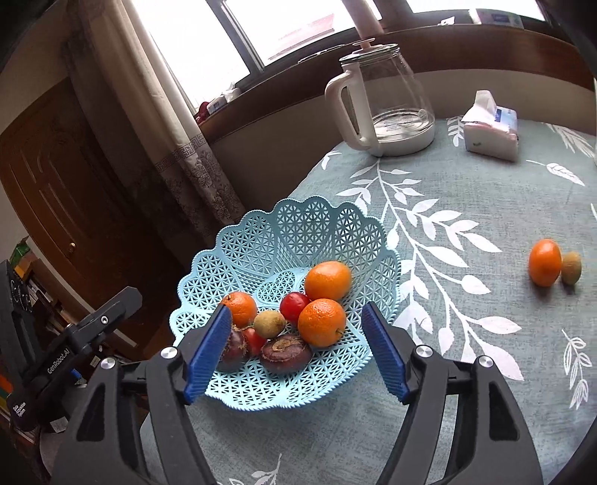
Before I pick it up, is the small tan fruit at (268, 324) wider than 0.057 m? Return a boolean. false
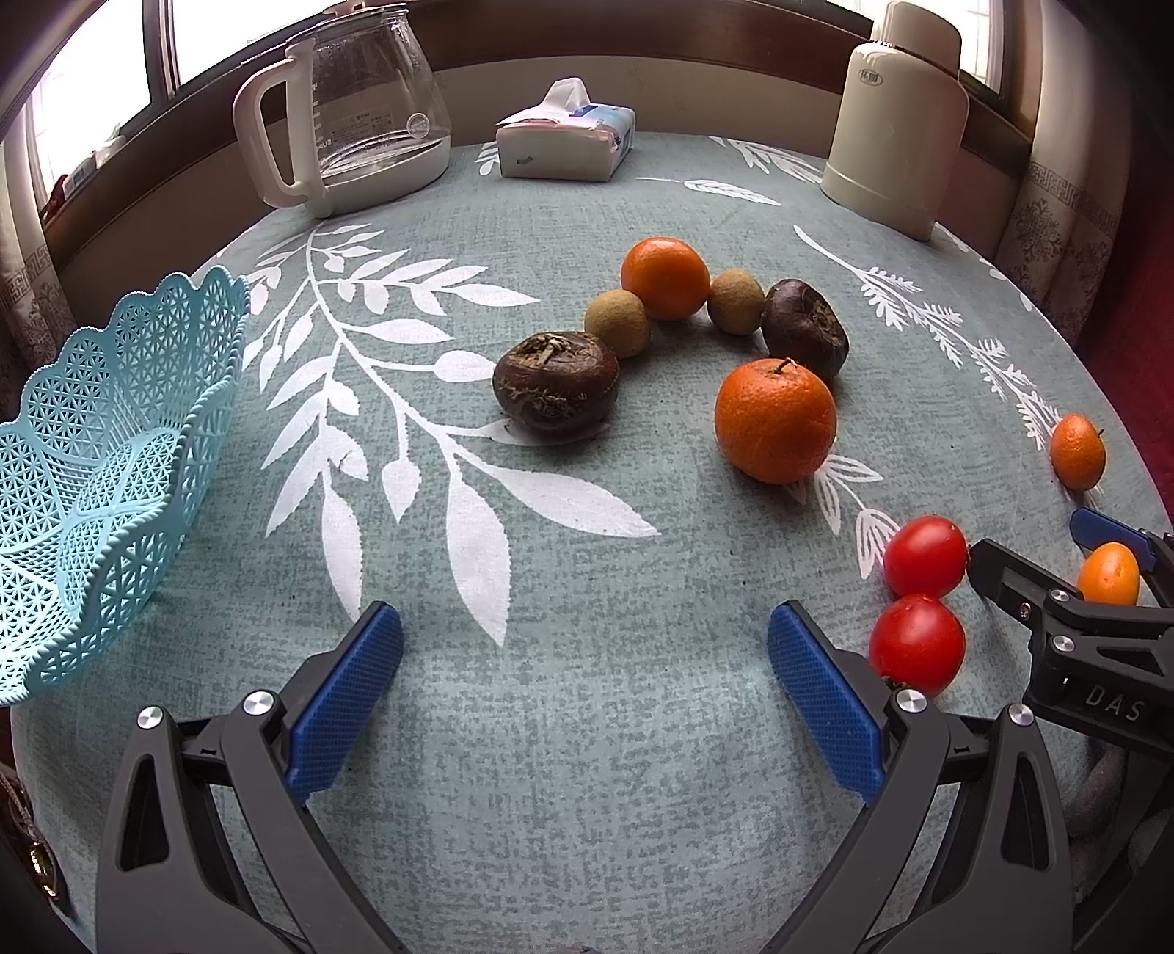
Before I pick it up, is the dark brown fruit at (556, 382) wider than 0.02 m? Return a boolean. true
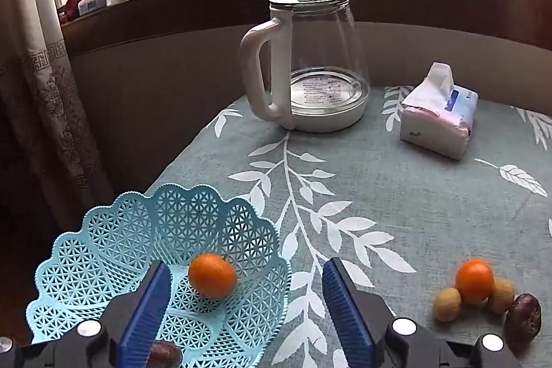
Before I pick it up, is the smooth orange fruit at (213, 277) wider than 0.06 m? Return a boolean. false
